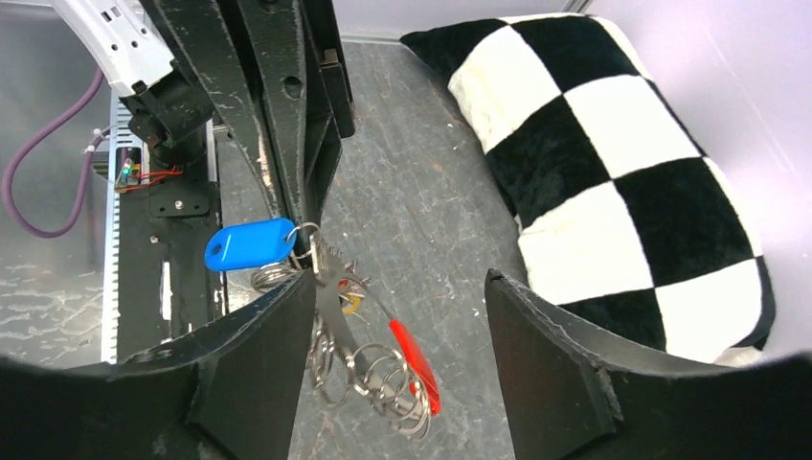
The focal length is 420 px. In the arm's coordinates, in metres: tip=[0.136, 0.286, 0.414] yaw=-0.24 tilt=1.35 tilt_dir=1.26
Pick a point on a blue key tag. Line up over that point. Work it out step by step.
Blue key tag: pixel (252, 244)
Where the gripper would land: (307, 384)
Error right in the picture: about -0.055 m
Error up in the picture: about 0.020 m
Picture right, in the arm's axes = (cos(yaw), sin(yaw)) = (cos(-0.24), sin(-0.24)) = (0.971, -0.238)
Picture up, in the arm's axes = (-sin(yaw), cos(yaw)) = (0.238, 0.971)
Move = error right * picture right + error up * picture up = -0.055 * (0.971, -0.238) + 0.020 * (0.238, 0.971) = (-0.049, 0.033) m
Target = tip + move = (0.136, 0.286) + (-0.049, 0.033) = (0.087, 0.319) m
Distance to move = sqrt((-0.049)^2 + 0.033^2) = 0.059 m
Lined up before moving (within 0.02 m)? 0.059 >= 0.02, so no
